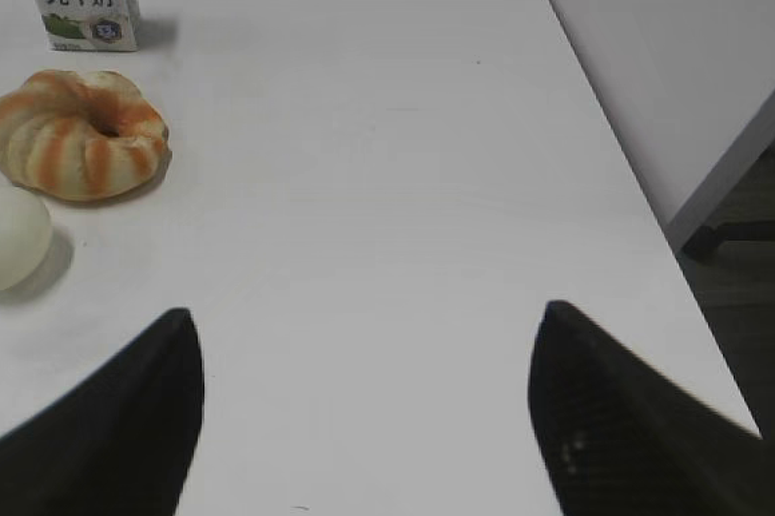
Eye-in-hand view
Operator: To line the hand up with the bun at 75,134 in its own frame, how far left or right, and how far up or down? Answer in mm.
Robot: left: 178 millimetres, down: 46 millimetres
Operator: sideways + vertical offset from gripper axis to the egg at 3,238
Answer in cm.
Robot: left: 19 centimetres, down: 8 centimetres
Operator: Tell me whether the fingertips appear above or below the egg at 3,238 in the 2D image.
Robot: below
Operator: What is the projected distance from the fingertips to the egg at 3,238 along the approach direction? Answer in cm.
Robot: 22 centimetres
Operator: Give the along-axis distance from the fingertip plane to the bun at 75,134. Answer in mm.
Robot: 300 millimetres
